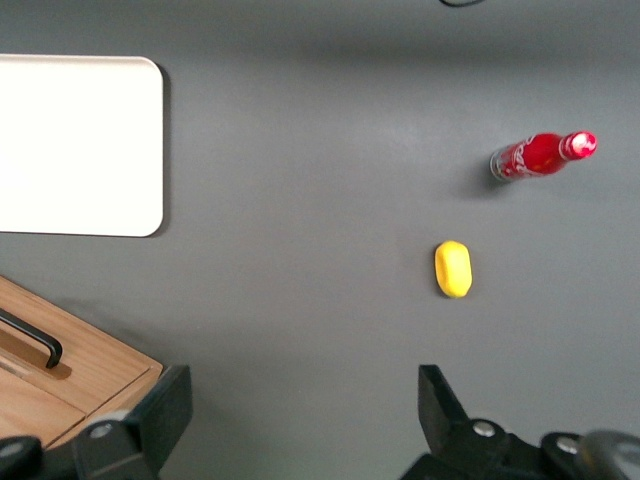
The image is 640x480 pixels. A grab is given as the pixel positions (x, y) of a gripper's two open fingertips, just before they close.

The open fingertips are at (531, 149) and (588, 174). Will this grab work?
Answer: Yes

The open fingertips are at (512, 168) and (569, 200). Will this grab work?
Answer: No

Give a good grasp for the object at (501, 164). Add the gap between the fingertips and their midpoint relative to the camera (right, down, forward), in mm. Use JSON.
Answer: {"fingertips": [[553, 128], [561, 174]], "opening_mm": 51, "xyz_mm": [253, -96, 415]}

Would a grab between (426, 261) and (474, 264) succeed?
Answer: Yes

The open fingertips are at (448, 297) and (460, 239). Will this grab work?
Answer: Yes

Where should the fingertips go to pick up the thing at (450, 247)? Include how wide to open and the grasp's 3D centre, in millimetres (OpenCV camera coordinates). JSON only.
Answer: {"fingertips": [[428, 271], [473, 265]], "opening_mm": 65, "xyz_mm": [186, 41, 567]}

